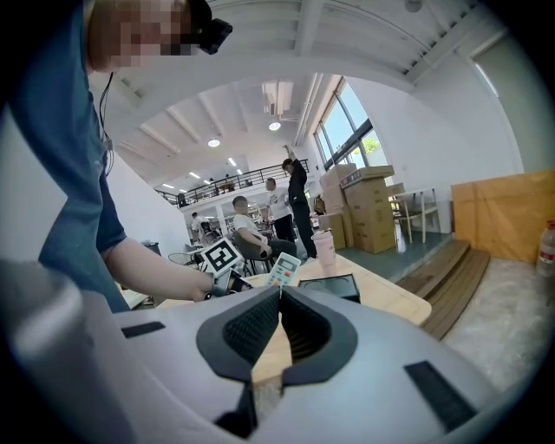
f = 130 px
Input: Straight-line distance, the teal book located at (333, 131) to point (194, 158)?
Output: Not in frame.
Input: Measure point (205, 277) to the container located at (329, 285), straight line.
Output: 46 cm.
